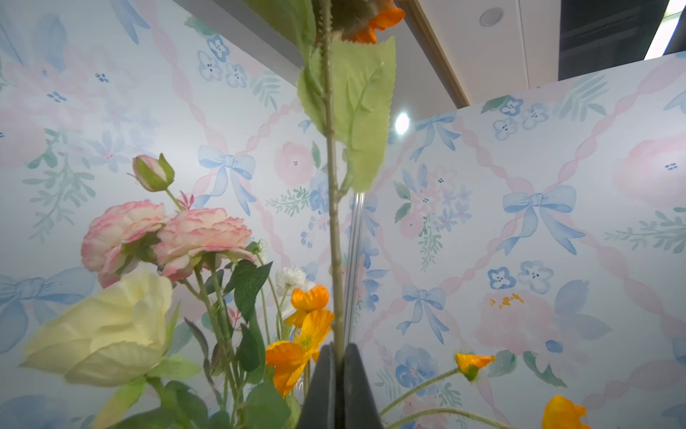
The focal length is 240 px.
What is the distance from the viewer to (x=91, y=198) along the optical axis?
0.43 m

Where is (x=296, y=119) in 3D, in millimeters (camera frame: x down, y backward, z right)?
(-299, -765, -130)

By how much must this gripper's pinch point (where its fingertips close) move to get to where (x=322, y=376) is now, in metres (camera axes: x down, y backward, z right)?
(-0.006, 0.020, -0.004)

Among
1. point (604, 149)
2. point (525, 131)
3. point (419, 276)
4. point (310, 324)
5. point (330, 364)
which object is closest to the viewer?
point (330, 364)

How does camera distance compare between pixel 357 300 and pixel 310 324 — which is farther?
pixel 357 300

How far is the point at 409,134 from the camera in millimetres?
876

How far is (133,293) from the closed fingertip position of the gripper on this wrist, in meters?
0.13

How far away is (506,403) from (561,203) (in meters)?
0.48

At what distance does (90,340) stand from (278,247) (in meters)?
0.60

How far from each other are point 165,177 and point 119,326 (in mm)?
134

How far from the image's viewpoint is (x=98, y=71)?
0.43 m

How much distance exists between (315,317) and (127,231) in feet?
0.59

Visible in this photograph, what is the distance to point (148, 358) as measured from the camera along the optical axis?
0.464ft

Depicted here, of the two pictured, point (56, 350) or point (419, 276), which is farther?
point (419, 276)

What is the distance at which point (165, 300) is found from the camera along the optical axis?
158 millimetres

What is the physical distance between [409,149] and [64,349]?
0.90 meters

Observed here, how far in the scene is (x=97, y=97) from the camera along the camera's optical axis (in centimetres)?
43.2

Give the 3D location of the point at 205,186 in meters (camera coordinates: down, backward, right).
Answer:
(-0.074, -0.571, -0.314)

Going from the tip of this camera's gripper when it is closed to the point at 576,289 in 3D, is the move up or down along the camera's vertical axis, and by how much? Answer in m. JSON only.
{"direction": "down", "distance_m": 0.097}

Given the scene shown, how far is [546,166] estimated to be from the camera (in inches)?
23.69

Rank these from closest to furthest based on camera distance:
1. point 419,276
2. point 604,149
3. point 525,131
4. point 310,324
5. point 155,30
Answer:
point 310,324
point 155,30
point 604,149
point 525,131
point 419,276

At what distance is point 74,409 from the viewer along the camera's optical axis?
1.359 ft

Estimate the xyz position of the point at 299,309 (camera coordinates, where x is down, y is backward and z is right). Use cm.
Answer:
(8.7, -25.1, -4.0)

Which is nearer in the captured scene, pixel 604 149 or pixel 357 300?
pixel 604 149

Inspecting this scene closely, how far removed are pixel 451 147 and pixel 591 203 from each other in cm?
35.7

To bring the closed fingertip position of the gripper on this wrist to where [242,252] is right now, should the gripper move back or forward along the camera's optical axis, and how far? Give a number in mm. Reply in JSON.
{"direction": "forward", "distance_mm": 114}

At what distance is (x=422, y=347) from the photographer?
2.505ft
